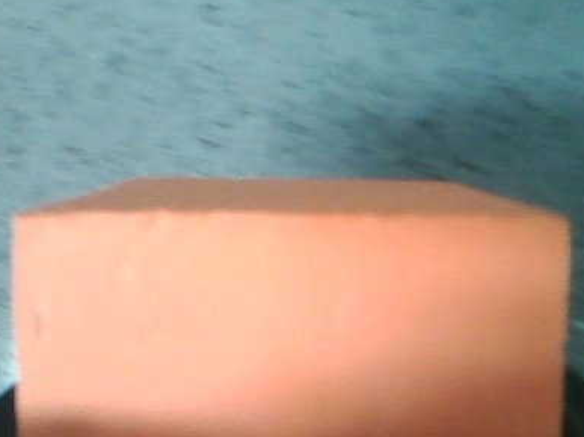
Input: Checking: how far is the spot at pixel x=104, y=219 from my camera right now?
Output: Estimated at 8.2cm.
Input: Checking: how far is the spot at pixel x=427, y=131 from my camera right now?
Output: Estimated at 21.0cm.
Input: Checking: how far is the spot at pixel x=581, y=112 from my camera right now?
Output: Estimated at 20.4cm.
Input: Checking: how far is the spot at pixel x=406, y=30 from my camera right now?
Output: Estimated at 21.2cm.
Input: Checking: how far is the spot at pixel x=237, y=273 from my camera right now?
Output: Estimated at 8.1cm.
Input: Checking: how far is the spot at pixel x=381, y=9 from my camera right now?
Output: Estimated at 21.3cm.
